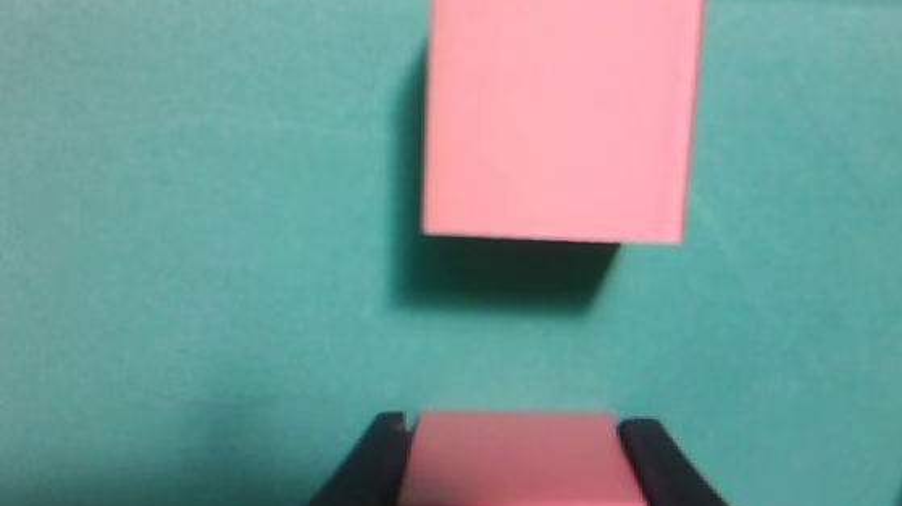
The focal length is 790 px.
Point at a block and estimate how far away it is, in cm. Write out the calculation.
Location: (565, 60)
Edges: (429, 93), (694, 108)
Apparent span = √((694 - 429)² + (108 - 93)²) = 265 px
True span ≈ 3.0 cm
Depth = focal length × true span / apparent span = 790 × 3.0 / 265 = 8.9 cm
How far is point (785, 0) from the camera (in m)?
0.115
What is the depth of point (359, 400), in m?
0.123
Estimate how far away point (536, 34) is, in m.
0.087
